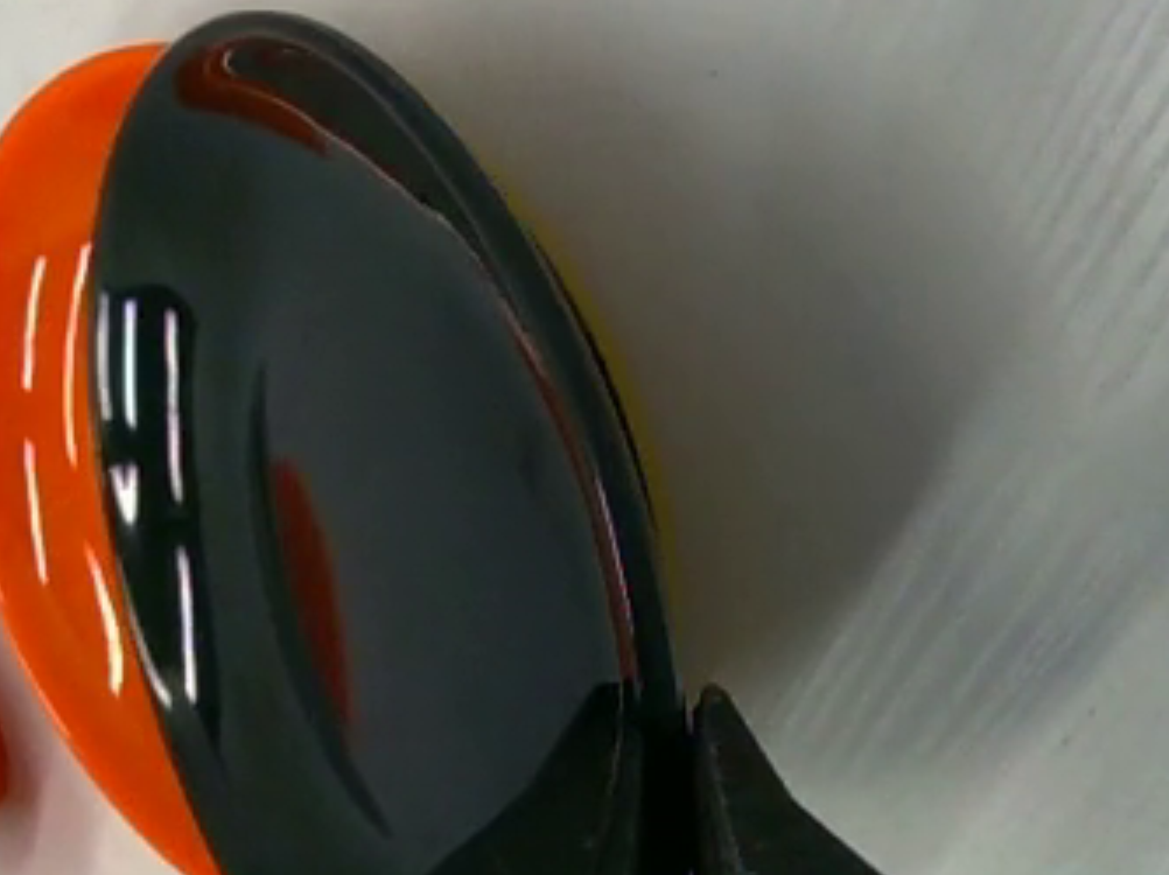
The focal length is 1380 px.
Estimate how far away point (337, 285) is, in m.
0.176
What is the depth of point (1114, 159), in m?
0.153
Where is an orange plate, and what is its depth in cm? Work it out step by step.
Pixel: (22, 323)
Edges: (42, 92), (96, 783)
Size in the image = √((96 − 42)² + (783 − 92)²) = 693 px
Real size ≈ 12.4 cm
Depth = focal length × real size ÷ size in the image = 1380 × 12.4 ÷ 693 = 24.7 cm
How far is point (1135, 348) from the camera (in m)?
0.158
